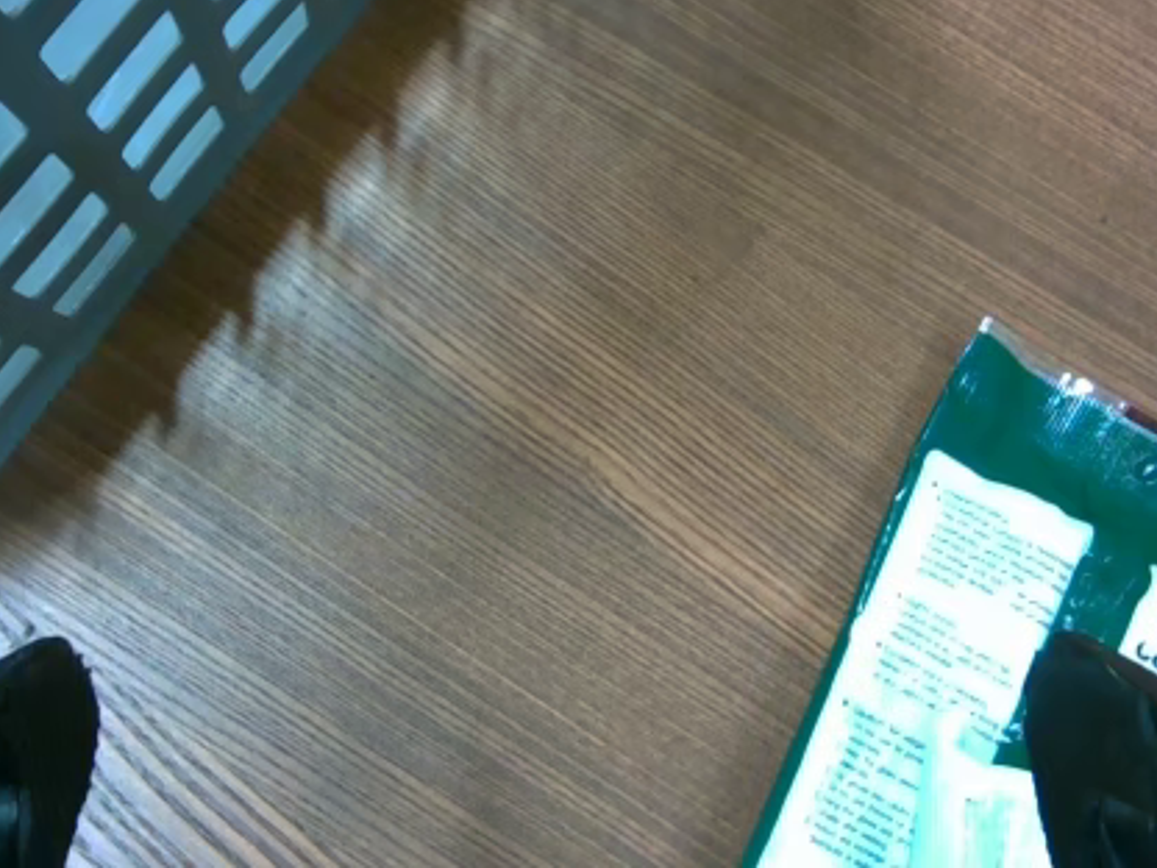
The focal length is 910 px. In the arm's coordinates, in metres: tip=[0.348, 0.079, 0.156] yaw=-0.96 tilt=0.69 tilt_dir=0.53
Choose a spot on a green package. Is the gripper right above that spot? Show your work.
Green package: pixel (1074, 521)
Going straight down, the gripper lands at: (521, 618)
Gap right in the image ≈ 0.161 m
Gap up in the image ≈ 0.030 m
Image right, in the arm's axes = (cos(yaw), sin(yaw)) = (cos(-0.96), sin(-0.96)) = (0.574, -0.819)
Image up, in the arm's axes = (-sin(yaw), cos(yaw)) = (0.819, 0.574)
Move = gap right · image right + gap up · image up = 0.161 · (0.574, -0.819) + 0.030 · (0.819, 0.574) = (0.117, -0.115) m
Target = tip + move = (0.348, 0.079) + (0.117, -0.115) = (0.465, -0.036) m
Distance to move = √(0.117² + (-0.115)²) = 0.164 m
Lined up (within 0.02 m)? 0.164 ≥ 0.02, so no
